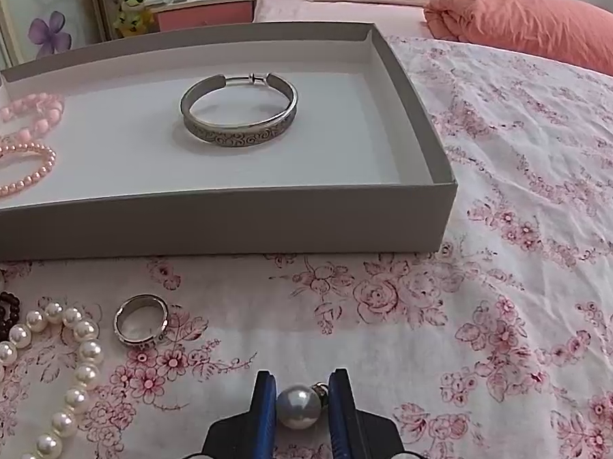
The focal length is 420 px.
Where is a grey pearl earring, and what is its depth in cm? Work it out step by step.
Location: (299, 407)
Opposite edges: (301, 385), (301, 430)
Apparent size = 430 - 385 = 45 px
Real size ≈ 1.4 cm
Distance from the camera = focal length * real size / apparent size = 420 * 1.4 / 45 = 13.1 cm
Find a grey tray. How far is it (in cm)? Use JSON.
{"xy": [166, 239], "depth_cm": 15.5}
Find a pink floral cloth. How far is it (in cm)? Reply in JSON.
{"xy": [576, 314], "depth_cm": 14.4}
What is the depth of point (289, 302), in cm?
15.2
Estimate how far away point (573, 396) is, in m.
0.123
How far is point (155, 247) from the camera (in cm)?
15.9
